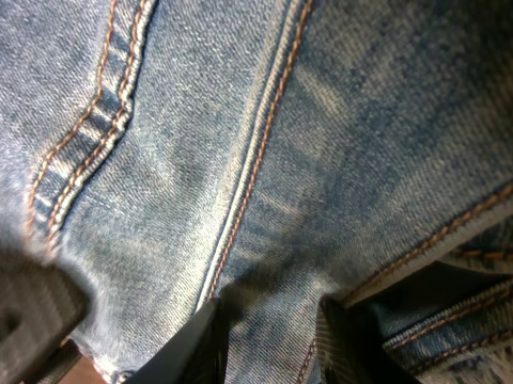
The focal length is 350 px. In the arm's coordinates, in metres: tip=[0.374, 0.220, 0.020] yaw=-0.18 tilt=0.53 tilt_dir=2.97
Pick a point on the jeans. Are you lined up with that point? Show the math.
Jeans: pixel (268, 154)
Where the gripper would land: (276, 309)
Offset right in the image ≈ -0.004 m
Offset up in the image ≈ 0.045 m
Image right, in the arm's axes = (cos(yaw), sin(yaw)) = (cos(-0.18), sin(-0.18)) = (0.984, -0.179)
Image up, in the arm's axes = (-sin(yaw), cos(yaw)) = (0.179, 0.984)
Move = offset right × image right + offset up × image up = -0.004 × (0.984, -0.179) + 0.045 × (0.179, 0.984) = (0.004, 0.045) m
Target = tip + move = (0.374, 0.220) + (0.004, 0.045) = (0.378, 0.265) m
Distance to move = √(0.004² + 0.045²) = 0.045 m
Lined up (within 0.02 m)? 0.045 ≥ 0.02, so no
